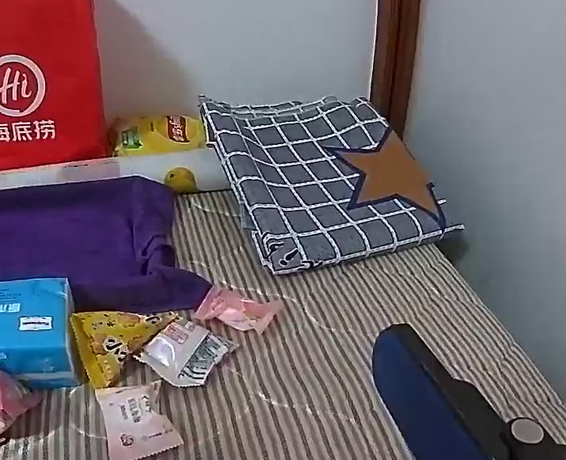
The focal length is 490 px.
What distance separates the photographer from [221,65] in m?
0.726

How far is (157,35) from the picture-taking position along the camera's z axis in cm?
66.3

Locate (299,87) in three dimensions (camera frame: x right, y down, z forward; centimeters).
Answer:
(3.3, -23.5, 79.2)

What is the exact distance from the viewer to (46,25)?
0.499 metres

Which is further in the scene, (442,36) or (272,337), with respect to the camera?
(442,36)

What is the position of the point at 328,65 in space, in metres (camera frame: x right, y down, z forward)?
(0.085, -0.272, 0.786)

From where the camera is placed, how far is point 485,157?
2.073 ft

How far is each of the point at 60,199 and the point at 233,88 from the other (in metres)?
0.336

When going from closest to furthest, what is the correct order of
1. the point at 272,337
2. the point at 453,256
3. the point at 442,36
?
the point at 272,337
the point at 442,36
the point at 453,256

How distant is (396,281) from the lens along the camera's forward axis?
0.529 metres

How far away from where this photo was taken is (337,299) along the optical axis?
19.47 inches

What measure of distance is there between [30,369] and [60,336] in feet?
0.129

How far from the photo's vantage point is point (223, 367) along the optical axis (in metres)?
0.407

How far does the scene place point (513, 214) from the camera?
59.0cm

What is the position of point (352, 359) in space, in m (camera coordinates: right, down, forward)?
(0.066, 0.116, 0.429)

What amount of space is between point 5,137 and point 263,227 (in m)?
0.369

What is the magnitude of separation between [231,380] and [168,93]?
1.609ft

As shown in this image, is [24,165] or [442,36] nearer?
[24,165]

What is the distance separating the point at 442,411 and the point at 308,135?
63.2cm

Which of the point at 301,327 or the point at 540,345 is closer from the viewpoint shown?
the point at 301,327

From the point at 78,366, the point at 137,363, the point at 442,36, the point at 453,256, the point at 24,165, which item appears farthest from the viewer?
the point at 453,256

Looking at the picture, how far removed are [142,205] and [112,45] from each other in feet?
0.904

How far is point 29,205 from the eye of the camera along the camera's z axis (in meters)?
0.553
